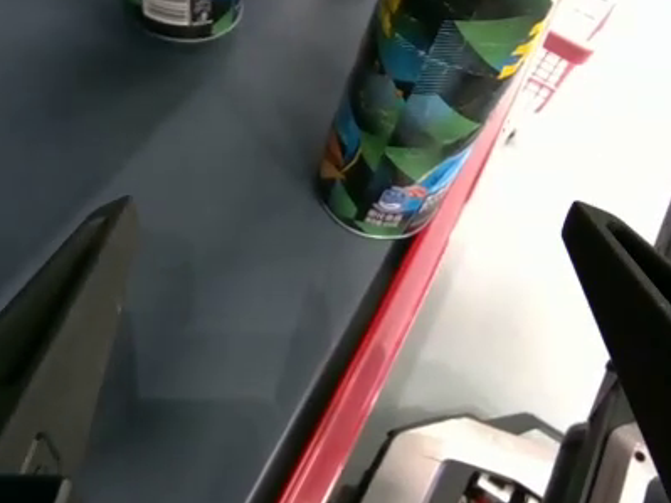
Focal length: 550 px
Prompt: I'm trying to figure out if the surface at column 508, row 308 or the surface at column 317, row 291 is closer to the camera. Which?
Response: the surface at column 317, row 291

Prompt: Distance from camera: which is greater, the surface at column 229, row 323 or the surface at column 86, row 47?
Response: the surface at column 86, row 47

Prompt: Let me know the depth of the surface at column 575, row 381. (Unit: cm)
Response: 120.3 cm

Prompt: What's the z-distance of the surface at column 241, row 42 from the camera in cm?
Response: 32.4 cm

Prompt: Give the depth of the surface at column 174, row 497 relative to the camera. (Unit: cm)
Response: 20.8 cm

